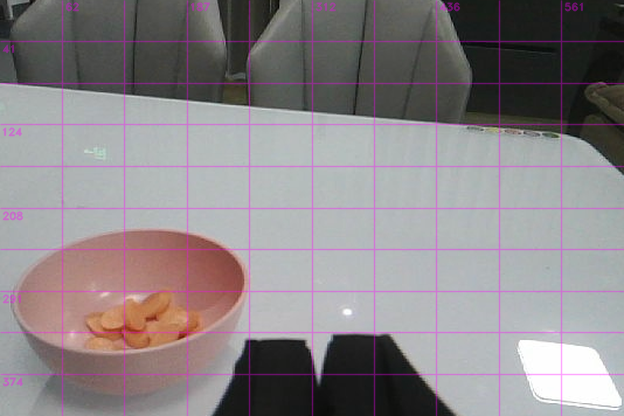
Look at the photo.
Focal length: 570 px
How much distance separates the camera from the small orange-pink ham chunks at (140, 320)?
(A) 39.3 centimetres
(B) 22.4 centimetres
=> A
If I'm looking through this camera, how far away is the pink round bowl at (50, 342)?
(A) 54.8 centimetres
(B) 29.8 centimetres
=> B
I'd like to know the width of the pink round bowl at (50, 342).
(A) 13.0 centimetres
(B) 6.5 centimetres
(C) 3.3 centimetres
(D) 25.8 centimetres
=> A
